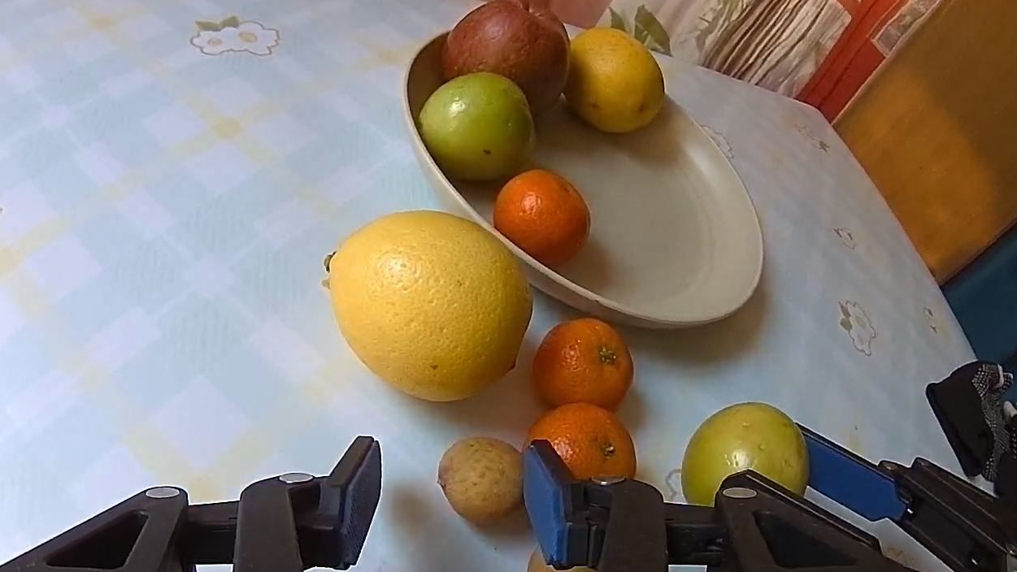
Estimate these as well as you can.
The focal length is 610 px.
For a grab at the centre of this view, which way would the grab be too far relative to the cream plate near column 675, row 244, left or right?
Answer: left
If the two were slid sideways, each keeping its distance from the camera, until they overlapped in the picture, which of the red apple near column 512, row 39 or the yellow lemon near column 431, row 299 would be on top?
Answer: the yellow lemon
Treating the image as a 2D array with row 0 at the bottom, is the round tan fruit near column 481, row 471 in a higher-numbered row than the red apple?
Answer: no
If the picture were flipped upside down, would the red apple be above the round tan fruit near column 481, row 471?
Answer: no
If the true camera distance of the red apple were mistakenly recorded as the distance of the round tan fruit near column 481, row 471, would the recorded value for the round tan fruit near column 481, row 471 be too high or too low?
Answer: too high
